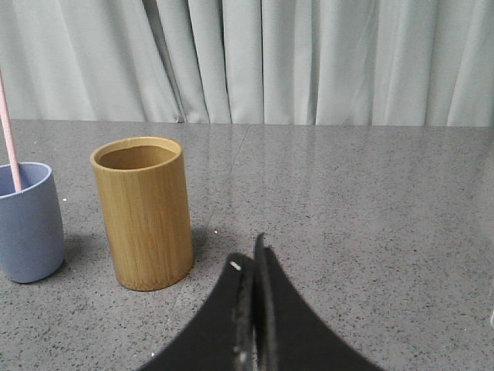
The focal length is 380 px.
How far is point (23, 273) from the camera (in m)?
0.38
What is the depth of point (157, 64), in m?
0.78
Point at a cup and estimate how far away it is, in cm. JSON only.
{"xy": [140, 171], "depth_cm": 31.6}
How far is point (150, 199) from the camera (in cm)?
32.8
